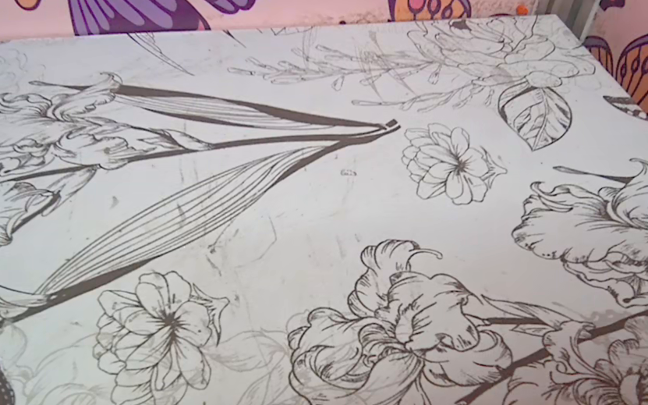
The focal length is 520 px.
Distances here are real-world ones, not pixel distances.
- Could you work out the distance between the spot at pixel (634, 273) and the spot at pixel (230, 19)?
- Close to 0.33 m.
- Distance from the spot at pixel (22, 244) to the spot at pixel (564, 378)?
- Close to 0.25 m.
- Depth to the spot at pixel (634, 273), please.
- Maybe 0.25 m.
